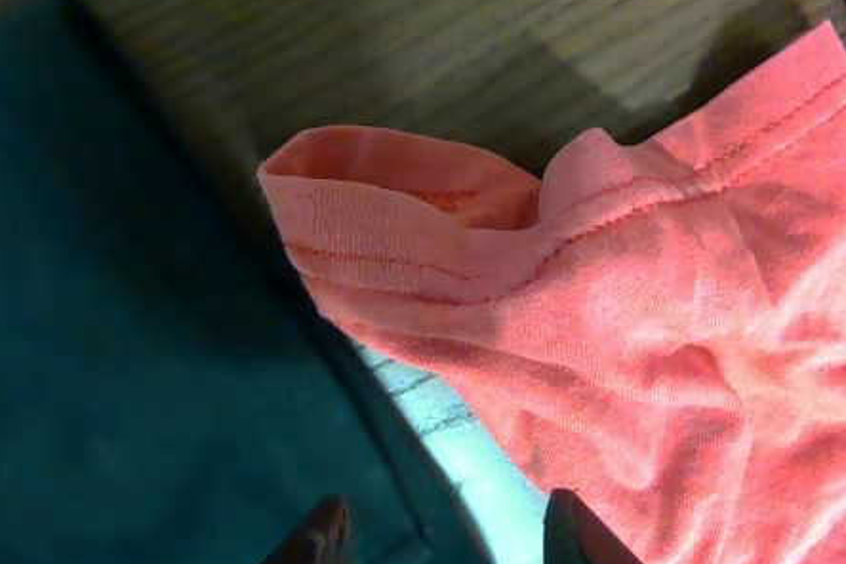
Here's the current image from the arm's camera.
(1) Which half, bottom or top, does the black fabric at pixel (113, 406) occupy after the frame is given a three-quarter turn clockwise?
[1] bottom
[2] top
Solution: 1
(2) Panning which way, right or left, would be sensible if you want the coral-red garment at pixel (698, 326) centred in the shot?
[1] left
[2] right
Solution: 2
